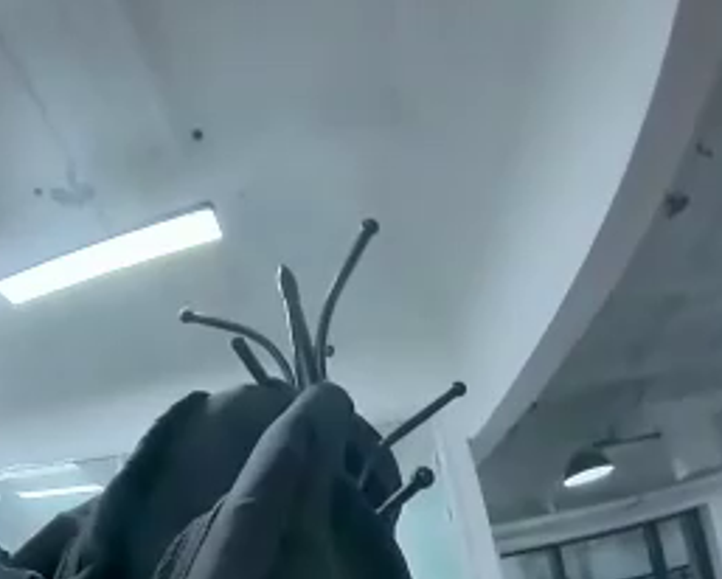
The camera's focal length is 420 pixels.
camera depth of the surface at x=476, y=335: 2.41 m
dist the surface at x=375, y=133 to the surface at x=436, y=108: 0.37 m
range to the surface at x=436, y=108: 2.40 m
